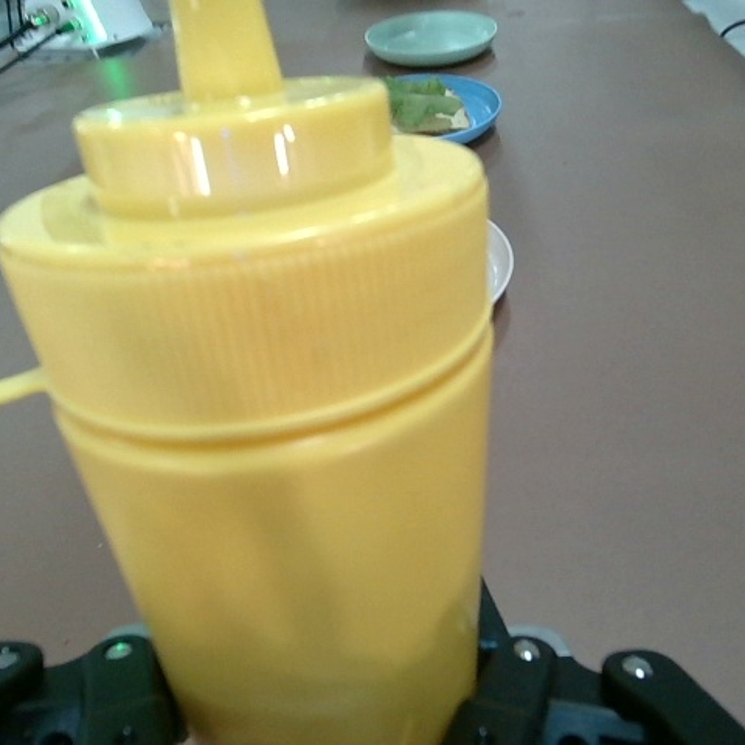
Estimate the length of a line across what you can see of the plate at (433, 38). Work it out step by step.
Real size ≈ 19.2 cm
Edges: (365, 38), (492, 38)
Size in the image = 492 - 365 = 127 px
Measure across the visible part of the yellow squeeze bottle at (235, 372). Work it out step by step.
Real size ≈ 5.3 cm
Edges: (44, 372), (488, 372)
Size in the image = 488 - 44 = 444 px
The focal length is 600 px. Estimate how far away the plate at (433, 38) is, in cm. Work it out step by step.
Depth = focal length * real size / size in the image = 600 * 19.2 / 127 = 90.7 cm
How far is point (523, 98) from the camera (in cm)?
75.9
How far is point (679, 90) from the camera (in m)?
0.743
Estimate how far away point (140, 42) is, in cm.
106.8
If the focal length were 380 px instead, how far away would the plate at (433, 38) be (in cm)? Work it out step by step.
Depth = focal length * real size / size in the image = 380 * 19.2 / 127 = 57.4 cm
